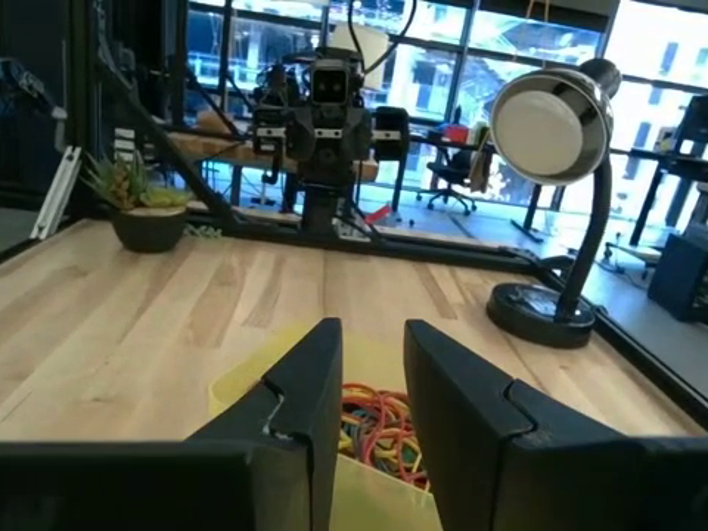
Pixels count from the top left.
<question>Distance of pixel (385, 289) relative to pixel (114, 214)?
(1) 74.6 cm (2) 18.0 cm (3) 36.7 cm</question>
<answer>(3) 36.7 cm</answer>
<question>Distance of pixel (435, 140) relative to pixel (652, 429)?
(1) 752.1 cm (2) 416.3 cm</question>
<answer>(2) 416.3 cm</answer>
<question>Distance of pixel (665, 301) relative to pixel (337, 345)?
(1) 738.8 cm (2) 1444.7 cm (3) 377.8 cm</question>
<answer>(3) 377.8 cm</answer>
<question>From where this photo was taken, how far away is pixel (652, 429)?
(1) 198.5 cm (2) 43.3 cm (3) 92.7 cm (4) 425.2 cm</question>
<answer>(2) 43.3 cm</answer>
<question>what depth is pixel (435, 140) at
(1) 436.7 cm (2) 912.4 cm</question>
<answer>(1) 436.7 cm</answer>
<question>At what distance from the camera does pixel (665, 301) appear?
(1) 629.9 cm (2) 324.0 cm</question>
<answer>(2) 324.0 cm</answer>
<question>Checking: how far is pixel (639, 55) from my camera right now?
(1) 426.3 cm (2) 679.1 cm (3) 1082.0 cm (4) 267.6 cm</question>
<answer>(1) 426.3 cm</answer>
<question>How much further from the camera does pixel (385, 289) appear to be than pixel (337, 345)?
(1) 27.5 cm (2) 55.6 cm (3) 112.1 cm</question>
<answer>(2) 55.6 cm</answer>
